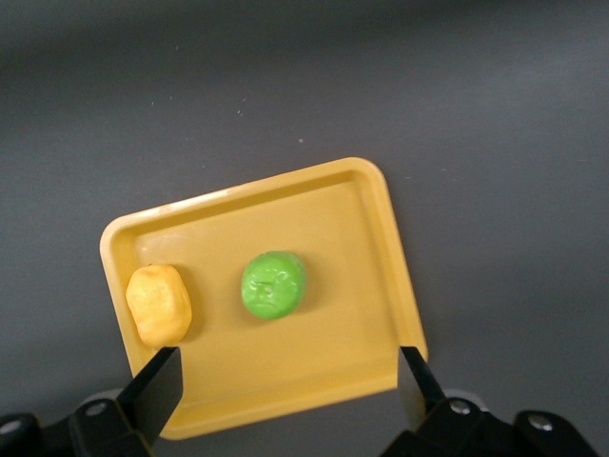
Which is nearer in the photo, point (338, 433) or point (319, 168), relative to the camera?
point (319, 168)

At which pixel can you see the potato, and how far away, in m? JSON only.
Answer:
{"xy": [158, 304], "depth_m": 0.376}

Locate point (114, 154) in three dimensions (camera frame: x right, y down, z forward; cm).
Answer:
(-22.9, -9.0, 43.7)

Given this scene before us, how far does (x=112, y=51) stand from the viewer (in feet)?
1.426

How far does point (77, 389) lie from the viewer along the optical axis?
1.452 ft

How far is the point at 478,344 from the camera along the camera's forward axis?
1.437 ft

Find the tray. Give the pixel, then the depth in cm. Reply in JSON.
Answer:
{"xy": [324, 361], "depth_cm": 43.7}

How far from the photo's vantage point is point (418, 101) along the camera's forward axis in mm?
433

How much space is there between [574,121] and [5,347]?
0.734 metres

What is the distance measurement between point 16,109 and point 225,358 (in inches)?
15.31

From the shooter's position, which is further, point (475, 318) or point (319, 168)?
point (475, 318)

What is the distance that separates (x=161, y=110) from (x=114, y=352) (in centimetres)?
29.6

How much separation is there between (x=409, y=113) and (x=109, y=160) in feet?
1.183

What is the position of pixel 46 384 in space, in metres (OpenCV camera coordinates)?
(-0.317, 0.187, 0.443)

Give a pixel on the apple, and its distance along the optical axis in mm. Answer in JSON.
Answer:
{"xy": [273, 283], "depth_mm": 366}

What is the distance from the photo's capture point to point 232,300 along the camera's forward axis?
17.16 inches

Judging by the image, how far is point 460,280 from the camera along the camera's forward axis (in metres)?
0.437

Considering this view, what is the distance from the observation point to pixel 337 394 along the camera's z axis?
419mm

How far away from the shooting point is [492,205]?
1.426 feet
